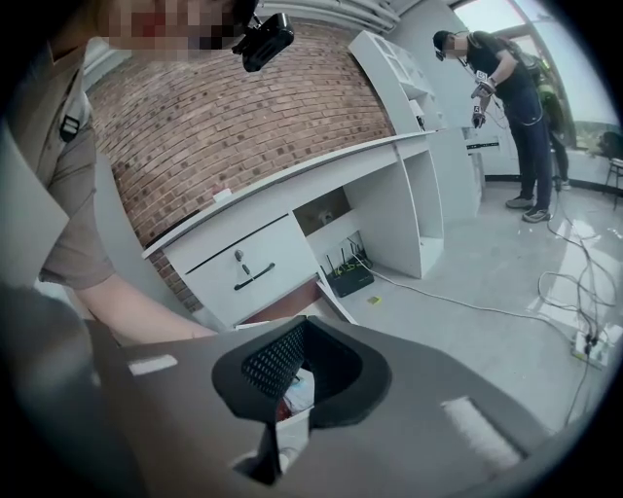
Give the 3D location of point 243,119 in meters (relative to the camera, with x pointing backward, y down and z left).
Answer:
(-0.658, -0.744, 0.390)

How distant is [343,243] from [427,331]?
0.689 metres

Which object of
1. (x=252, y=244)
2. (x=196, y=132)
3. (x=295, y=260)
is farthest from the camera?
(x=196, y=132)

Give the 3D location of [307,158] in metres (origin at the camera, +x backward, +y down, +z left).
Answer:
(-0.852, -0.560, 0.023)

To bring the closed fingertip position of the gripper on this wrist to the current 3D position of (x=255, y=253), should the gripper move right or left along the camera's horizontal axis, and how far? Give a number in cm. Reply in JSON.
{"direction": "left", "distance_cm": 12.2}

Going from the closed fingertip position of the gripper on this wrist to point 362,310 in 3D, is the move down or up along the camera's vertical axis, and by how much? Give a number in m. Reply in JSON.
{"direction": "down", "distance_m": 0.286}

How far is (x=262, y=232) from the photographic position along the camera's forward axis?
0.333 m

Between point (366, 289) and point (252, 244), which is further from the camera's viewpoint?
point (366, 289)

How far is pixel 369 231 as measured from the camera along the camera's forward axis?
89.2cm

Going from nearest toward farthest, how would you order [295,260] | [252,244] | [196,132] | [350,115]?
[252,244] < [295,260] < [196,132] < [350,115]

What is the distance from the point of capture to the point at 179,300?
2.381 ft

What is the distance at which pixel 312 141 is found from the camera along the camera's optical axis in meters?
0.842

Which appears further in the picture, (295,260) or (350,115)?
(350,115)

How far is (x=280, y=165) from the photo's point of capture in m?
0.803

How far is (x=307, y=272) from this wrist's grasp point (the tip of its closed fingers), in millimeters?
291

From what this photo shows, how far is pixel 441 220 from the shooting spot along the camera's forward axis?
71.3cm

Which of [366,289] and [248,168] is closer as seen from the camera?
[248,168]

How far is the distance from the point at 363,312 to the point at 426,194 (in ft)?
2.529

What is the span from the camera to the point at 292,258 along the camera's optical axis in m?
0.372

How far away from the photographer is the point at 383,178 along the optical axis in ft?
2.002

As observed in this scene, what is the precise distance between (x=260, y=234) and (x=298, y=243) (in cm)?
9.7

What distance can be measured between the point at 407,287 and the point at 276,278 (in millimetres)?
719

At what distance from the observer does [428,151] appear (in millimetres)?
560

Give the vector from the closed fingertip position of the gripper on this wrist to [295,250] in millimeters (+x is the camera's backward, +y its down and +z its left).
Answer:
(-266, -43, 32)

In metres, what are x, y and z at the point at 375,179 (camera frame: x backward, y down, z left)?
(-0.649, -0.326, -0.312)

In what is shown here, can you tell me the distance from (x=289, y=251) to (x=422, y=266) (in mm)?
752

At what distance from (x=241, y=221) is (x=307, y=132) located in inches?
33.73
